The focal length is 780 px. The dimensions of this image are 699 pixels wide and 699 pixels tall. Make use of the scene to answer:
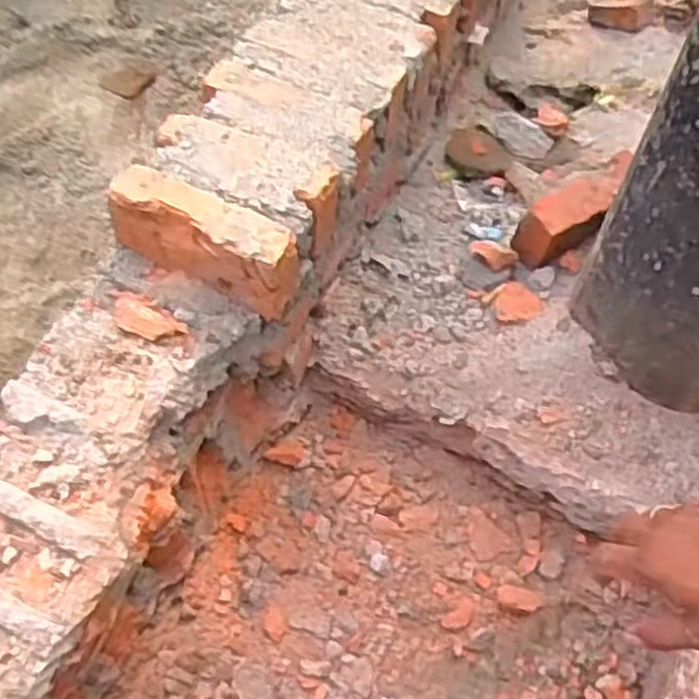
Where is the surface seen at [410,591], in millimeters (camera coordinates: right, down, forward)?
(60, 237, 763)

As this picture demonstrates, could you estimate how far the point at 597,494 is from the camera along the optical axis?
0.71 meters

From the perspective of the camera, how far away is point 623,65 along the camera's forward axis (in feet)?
3.24

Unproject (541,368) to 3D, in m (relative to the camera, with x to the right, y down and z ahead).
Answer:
(0.178, 0.018, 0.735)

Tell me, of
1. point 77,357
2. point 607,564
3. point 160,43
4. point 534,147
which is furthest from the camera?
point 160,43

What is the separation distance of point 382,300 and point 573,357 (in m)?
0.20

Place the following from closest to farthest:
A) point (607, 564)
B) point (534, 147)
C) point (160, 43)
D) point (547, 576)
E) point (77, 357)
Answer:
point (607, 564) < point (77, 357) < point (547, 576) < point (534, 147) < point (160, 43)

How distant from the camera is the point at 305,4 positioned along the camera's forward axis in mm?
756

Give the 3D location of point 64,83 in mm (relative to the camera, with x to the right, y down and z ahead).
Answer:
(-349, -326, 966)

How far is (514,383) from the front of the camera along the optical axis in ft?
2.44

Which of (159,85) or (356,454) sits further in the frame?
(159,85)

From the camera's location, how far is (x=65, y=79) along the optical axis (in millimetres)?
969

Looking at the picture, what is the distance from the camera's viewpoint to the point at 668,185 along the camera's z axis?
1.887 ft

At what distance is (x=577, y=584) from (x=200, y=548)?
14.68 inches

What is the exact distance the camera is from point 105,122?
941 millimetres

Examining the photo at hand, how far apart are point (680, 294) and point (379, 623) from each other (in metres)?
0.40

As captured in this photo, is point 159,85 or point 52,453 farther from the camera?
point 159,85

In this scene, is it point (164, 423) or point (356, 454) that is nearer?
point (164, 423)

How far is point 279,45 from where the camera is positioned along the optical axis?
28.57 inches

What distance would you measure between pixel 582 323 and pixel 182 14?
67.9 cm

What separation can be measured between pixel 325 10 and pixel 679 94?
358mm

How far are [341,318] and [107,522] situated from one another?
12.81 inches

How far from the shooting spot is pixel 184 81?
3.243ft
